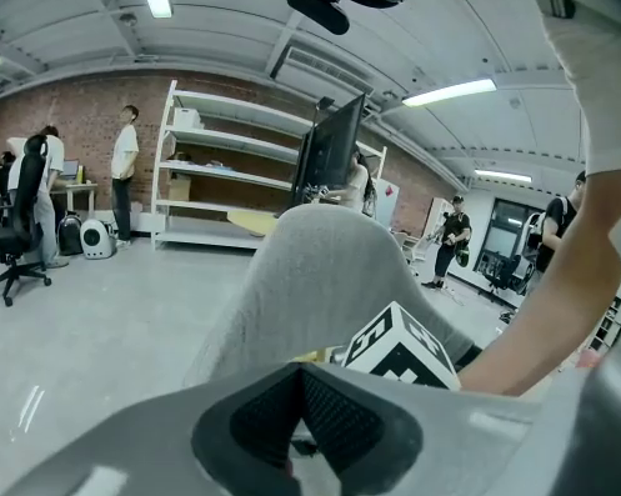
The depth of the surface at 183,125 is 1596 mm.
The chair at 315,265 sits 297 mm from the camera.
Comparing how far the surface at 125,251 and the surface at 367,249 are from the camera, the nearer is the surface at 367,249.
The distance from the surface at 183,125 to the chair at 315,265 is 2299 mm.
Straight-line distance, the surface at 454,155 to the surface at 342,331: 4588 mm.
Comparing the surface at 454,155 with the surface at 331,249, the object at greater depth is the surface at 454,155.
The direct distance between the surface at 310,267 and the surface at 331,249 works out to 49 mm.
